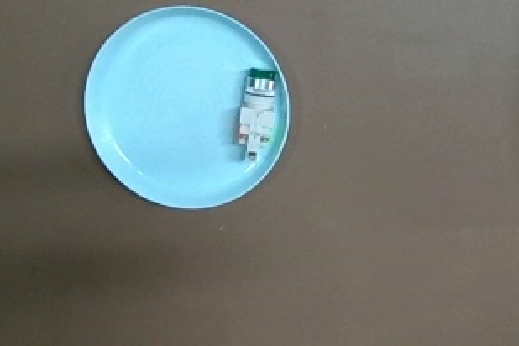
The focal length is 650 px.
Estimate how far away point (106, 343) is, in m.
0.664
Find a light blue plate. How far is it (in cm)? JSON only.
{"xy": [163, 93], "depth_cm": 59.6}
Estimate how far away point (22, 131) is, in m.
0.603
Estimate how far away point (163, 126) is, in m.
0.604
